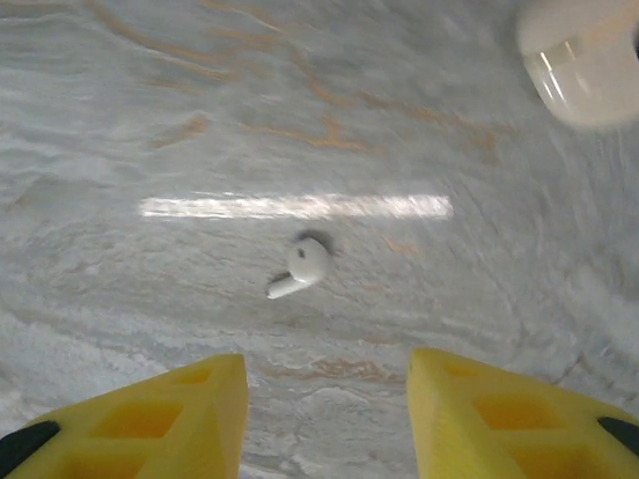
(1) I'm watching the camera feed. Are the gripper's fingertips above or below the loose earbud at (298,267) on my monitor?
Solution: Below
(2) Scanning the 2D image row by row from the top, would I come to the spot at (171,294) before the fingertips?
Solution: Yes
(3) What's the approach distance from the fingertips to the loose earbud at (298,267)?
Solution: 7.9 cm
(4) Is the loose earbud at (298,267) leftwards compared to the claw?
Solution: Yes
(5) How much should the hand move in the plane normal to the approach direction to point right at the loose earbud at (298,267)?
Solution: Left: 1.1 cm and down: 2.8 cm
